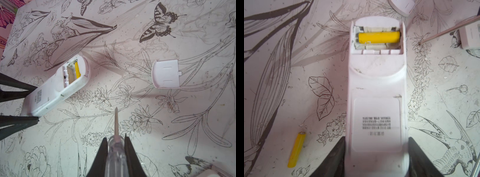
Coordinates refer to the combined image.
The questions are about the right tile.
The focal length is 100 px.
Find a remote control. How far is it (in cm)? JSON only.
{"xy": [376, 79], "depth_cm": 9.0}
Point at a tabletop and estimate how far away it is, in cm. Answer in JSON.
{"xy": [286, 76], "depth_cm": 15.4}
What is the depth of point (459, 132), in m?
0.202
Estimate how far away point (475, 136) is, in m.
0.209
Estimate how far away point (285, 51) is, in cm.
15.6
